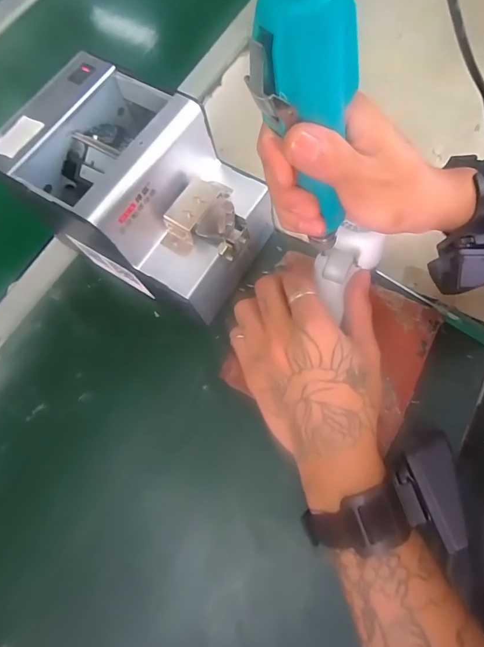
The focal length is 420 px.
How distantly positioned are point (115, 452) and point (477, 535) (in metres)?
0.389

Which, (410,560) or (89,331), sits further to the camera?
(89,331)

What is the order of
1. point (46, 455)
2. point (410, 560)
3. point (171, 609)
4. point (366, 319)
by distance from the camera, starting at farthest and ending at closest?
point (46, 455)
point (171, 609)
point (366, 319)
point (410, 560)

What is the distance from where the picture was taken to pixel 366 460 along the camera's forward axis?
269 millimetres

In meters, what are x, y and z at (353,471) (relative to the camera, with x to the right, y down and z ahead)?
(0.071, 0.092, 0.267)

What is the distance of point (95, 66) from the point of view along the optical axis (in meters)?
0.326

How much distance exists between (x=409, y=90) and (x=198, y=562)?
20.59 inches

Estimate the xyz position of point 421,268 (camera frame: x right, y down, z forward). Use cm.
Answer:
(17.4, -5.4, 38.5)

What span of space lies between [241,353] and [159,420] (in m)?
0.111

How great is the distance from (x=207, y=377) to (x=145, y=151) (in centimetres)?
19.8

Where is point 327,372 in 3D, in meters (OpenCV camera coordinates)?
(0.057, 0.031, 0.275)

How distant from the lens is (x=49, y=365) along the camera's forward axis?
40.8 cm

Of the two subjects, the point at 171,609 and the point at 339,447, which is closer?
the point at 339,447

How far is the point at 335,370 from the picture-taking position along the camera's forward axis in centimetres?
27.5

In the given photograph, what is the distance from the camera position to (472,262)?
0.890 feet

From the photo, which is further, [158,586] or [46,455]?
[46,455]

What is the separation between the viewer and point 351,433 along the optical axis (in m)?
0.274

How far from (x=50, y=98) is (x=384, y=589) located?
0.408 metres

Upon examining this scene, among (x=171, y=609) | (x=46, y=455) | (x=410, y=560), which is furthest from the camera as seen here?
(x=46, y=455)

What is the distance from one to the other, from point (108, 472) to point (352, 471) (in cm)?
21.2

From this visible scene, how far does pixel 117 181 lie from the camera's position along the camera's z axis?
291mm

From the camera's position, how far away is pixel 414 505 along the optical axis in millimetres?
270

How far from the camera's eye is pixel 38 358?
0.410 m
